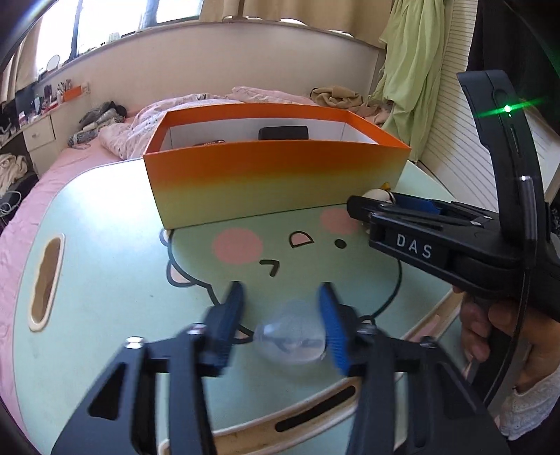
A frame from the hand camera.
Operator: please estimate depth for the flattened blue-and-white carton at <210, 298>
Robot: I can't spot any flattened blue-and-white carton.
Operator: How far off is the orange box at <276, 181> from whoever took this picture?
Robot: 16.0 centimeters
Operator: Could you estimate how far the spot at pixel <440, 251> is from the camera?
Robot: 7.2 centimeters
Operator: Is a mint-green table visible? Write 1 for yes and 0 for no.
Robot: 1
Operator: Say how much deeper the spot at pixel <404, 278> sits than the spot at pixel <234, 414>.
Robot: 7.3 centimeters
